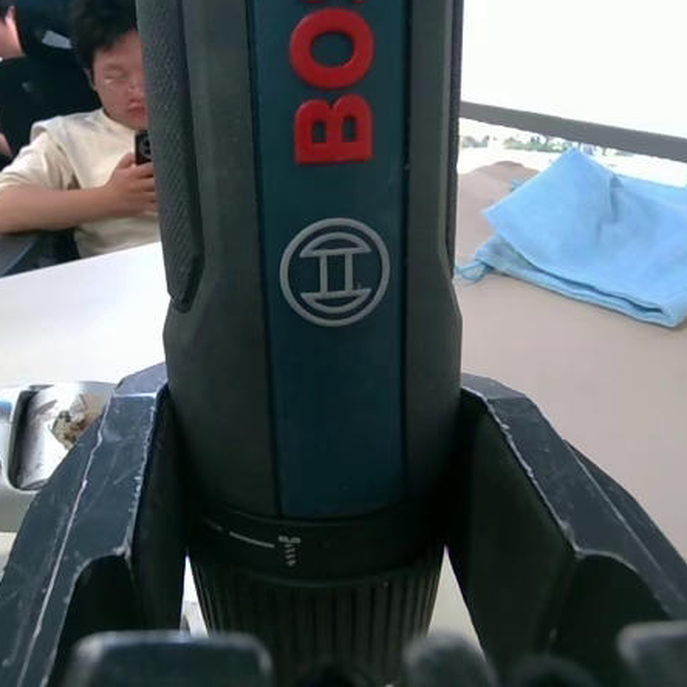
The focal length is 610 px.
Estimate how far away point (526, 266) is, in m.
0.504
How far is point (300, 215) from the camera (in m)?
0.062
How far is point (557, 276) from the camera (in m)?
0.481
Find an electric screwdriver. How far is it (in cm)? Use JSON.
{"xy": [304, 64], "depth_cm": 5.9}
